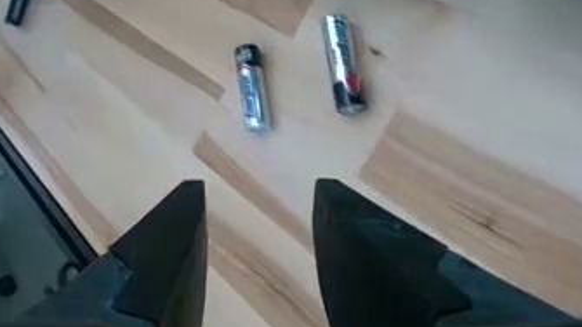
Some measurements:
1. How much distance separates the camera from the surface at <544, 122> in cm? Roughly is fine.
24 cm.
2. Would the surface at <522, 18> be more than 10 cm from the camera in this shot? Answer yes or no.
Yes.
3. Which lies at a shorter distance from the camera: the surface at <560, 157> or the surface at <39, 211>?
The surface at <560, 157>.
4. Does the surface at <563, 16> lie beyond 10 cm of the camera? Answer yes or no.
Yes.
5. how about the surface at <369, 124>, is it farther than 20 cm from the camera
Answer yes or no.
Yes.
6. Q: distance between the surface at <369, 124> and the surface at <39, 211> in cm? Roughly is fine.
27 cm.
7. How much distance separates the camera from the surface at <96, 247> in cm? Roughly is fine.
38 cm.
